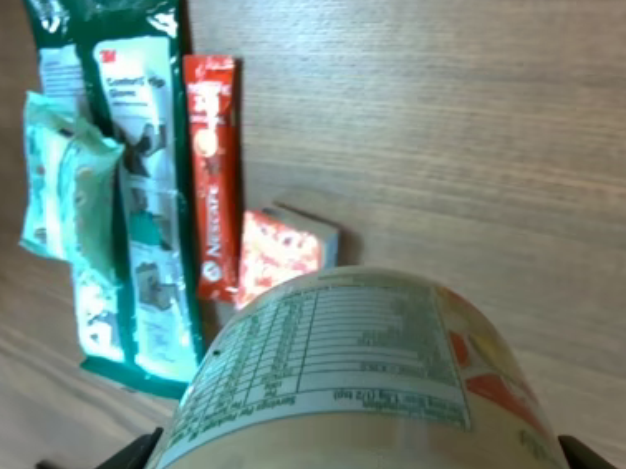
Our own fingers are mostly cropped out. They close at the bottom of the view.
how far from the jar are the gripper tips right now
35 millimetres
